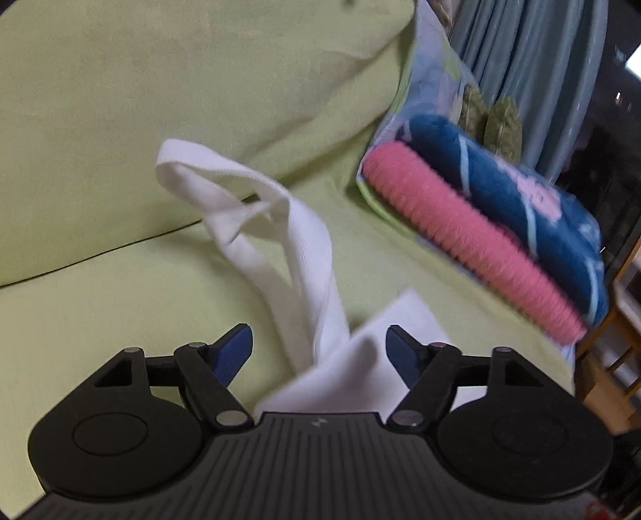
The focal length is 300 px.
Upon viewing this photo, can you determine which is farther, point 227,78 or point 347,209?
point 347,209

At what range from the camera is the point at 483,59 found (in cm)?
93.8

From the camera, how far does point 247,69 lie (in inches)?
9.71

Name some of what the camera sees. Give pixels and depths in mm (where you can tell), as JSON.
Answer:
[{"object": "looped white handles", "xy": [248, 224]}, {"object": "sofa backrest", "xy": [180, 100], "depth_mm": 218}, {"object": "curtain", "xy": [541, 60]}]

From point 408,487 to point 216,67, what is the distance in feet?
1.008

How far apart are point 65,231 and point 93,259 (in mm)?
48

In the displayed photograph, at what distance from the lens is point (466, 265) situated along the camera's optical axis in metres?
0.439

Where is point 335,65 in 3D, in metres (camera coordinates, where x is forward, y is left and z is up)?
(0.322, -0.018, 0.248)

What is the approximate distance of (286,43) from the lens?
0.845 ft

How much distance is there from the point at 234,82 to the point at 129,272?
211 millimetres

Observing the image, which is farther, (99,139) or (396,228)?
(396,228)

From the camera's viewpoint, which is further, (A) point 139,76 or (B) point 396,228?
(B) point 396,228

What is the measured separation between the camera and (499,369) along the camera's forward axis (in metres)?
0.074

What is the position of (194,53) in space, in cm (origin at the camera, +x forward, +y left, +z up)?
(19.8, 11.1, 18.2)

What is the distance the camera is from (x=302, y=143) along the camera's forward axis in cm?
37.5

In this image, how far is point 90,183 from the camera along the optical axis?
0.638 ft

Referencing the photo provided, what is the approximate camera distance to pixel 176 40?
17.7cm

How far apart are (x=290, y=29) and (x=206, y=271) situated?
272mm
